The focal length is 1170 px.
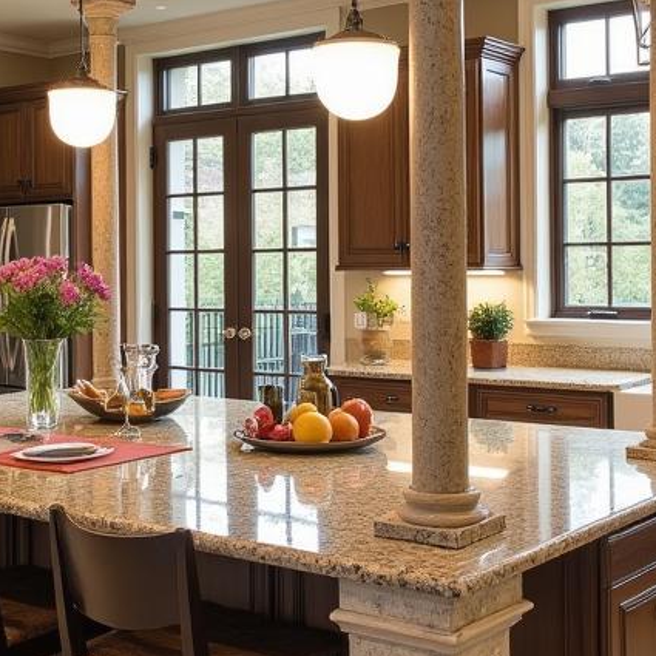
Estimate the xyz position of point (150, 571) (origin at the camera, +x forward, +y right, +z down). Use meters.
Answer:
(2.24, -0.34, 0.46)

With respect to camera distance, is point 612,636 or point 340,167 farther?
point 340,167

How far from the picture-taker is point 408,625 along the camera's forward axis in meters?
2.10

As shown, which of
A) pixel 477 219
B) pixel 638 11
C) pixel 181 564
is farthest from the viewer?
pixel 477 219

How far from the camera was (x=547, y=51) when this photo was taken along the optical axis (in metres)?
5.86

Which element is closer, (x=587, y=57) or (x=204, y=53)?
(x=587, y=57)

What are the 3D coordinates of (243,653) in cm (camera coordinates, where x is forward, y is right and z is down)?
(244, -18, 67)

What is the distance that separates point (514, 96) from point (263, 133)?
1.58 m

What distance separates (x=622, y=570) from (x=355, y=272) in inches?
151

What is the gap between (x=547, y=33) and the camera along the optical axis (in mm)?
5857

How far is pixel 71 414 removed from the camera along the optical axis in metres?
4.12

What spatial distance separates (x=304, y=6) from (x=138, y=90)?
4.23 feet

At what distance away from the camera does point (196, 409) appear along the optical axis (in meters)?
4.26

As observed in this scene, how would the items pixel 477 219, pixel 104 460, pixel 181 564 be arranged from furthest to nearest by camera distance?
pixel 477 219
pixel 104 460
pixel 181 564

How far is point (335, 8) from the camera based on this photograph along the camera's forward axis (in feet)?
20.3

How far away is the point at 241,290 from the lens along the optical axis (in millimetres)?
6781

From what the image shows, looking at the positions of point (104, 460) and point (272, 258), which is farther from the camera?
point (272, 258)

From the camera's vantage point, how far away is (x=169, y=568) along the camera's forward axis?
87.6 inches

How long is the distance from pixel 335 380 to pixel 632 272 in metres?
1.53

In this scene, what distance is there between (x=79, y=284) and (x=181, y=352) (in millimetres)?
3442

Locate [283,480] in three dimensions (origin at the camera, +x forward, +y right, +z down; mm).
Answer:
(2871, -111, 370)

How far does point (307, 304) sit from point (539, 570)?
4.11 meters

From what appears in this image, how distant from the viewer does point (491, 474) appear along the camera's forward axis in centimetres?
293
